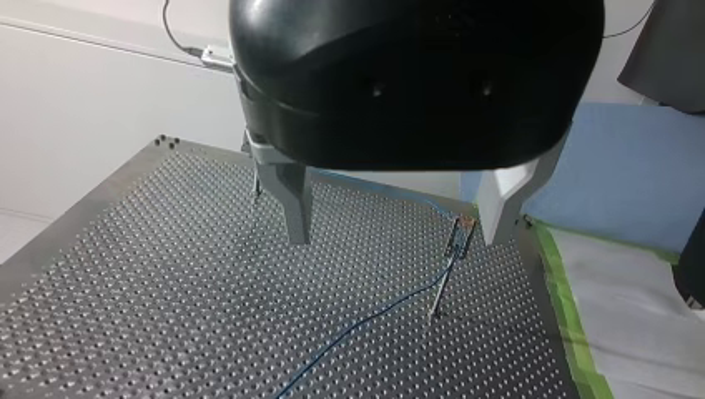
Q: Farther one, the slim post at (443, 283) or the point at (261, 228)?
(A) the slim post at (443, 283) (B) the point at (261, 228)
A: (B) the point at (261, 228)
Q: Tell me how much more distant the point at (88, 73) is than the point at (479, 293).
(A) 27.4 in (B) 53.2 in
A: (A) 27.4 in
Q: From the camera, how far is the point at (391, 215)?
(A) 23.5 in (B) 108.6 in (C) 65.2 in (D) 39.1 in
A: (D) 39.1 in
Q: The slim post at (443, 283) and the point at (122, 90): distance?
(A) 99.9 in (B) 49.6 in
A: (B) 49.6 in
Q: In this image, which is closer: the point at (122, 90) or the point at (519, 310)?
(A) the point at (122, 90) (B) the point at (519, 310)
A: (B) the point at (519, 310)
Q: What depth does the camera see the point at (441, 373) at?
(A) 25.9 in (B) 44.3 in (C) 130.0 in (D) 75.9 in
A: (A) 25.9 in
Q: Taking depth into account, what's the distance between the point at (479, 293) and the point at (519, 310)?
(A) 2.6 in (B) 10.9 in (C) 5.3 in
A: (A) 2.6 in
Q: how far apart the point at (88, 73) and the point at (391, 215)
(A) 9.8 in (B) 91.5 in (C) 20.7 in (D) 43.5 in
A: (D) 43.5 in
